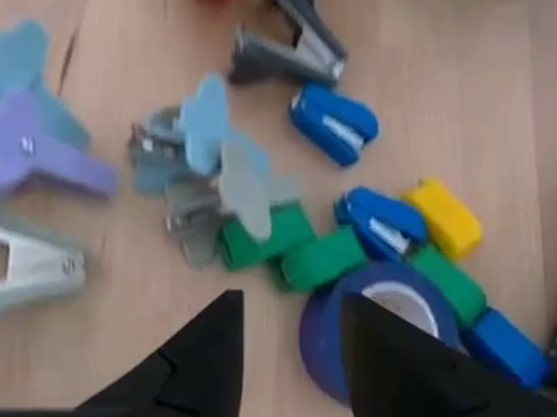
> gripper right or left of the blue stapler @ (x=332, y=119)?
Left.
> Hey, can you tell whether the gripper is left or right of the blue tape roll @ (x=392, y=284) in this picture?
Left.
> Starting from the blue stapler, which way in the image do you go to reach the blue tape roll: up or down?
Down.
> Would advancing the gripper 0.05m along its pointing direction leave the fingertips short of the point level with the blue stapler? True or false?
True.
